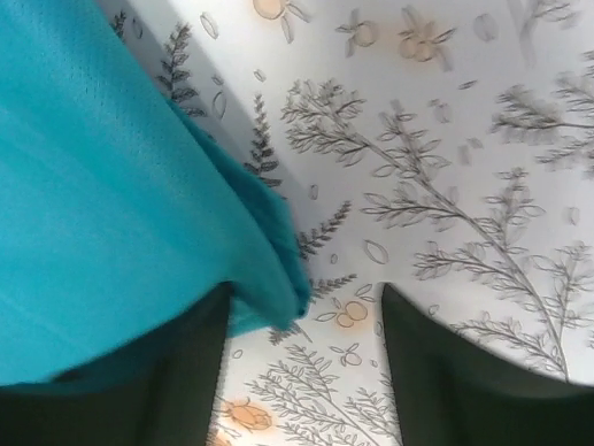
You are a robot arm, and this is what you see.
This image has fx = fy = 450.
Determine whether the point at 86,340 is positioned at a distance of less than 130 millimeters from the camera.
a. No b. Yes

a

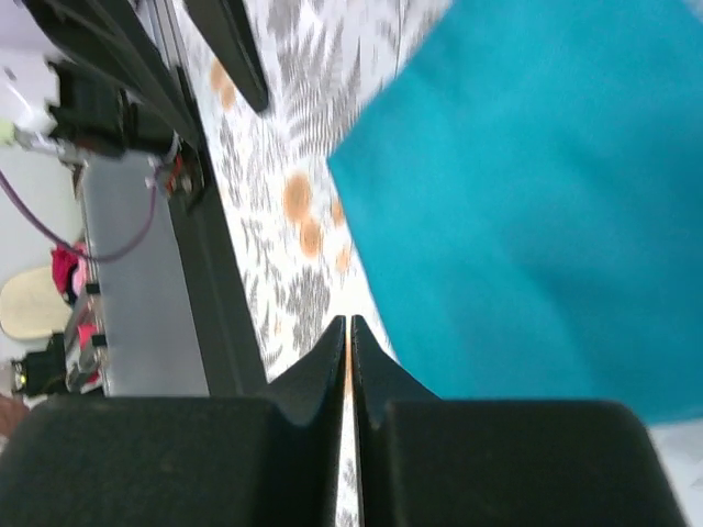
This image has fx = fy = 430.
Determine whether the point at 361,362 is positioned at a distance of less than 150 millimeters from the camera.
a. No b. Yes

b

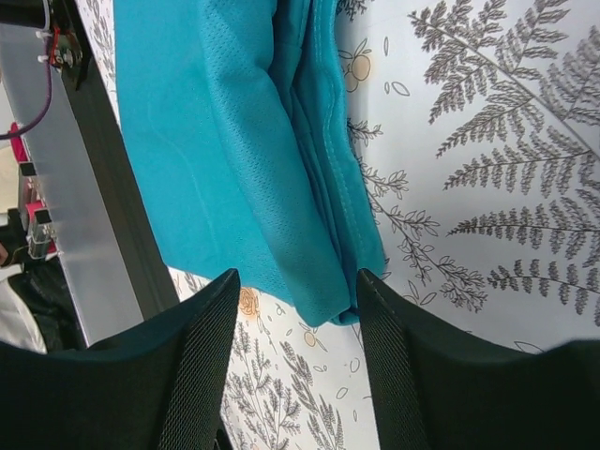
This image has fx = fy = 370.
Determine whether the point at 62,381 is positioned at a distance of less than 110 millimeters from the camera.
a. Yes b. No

a

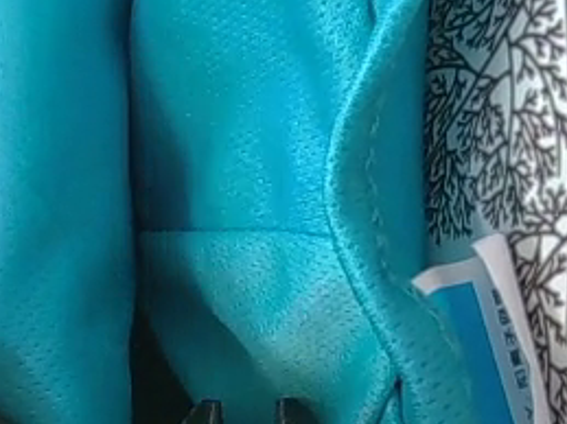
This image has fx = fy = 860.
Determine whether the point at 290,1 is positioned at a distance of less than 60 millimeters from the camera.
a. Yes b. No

b

